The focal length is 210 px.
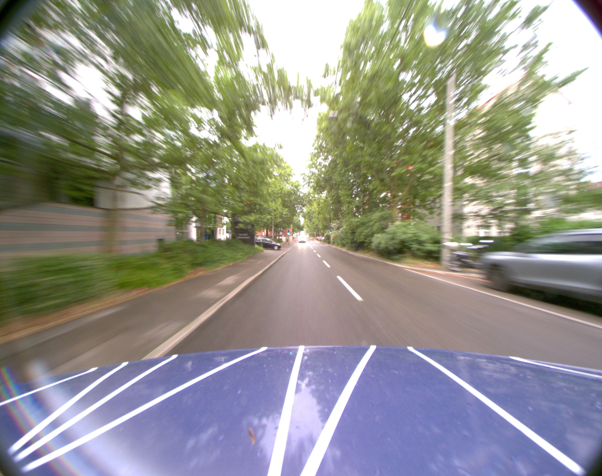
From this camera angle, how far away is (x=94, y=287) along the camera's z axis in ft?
14.8

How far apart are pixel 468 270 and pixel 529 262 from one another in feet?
12.4

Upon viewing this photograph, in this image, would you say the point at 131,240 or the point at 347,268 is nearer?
the point at 347,268

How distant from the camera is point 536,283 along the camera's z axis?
4.82m

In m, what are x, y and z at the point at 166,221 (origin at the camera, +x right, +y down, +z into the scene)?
(-10.73, -1.52, 16.74)

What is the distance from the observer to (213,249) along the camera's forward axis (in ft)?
38.7

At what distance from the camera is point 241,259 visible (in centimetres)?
1387

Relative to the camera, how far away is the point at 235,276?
8.97 metres

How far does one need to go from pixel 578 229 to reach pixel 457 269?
707 centimetres

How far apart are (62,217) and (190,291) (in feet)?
25.9

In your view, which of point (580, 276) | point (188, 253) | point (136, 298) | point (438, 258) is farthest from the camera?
point (438, 258)

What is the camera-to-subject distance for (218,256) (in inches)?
445

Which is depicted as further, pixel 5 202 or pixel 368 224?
pixel 368 224

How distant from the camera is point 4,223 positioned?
7.12 metres

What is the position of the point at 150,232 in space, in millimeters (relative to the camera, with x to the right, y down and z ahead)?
(-10307, -553, 14328)

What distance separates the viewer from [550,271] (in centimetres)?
456

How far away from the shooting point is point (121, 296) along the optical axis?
5.54 m

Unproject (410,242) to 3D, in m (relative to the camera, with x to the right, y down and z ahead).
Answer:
(5.54, 0.12, 10.77)

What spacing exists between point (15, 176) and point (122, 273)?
304 centimetres

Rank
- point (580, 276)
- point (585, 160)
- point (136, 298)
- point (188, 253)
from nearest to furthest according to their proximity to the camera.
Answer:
point (580, 276), point (136, 298), point (188, 253), point (585, 160)

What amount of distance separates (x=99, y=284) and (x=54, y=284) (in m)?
0.82

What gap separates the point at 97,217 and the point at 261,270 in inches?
353

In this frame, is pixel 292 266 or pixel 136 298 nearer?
pixel 136 298
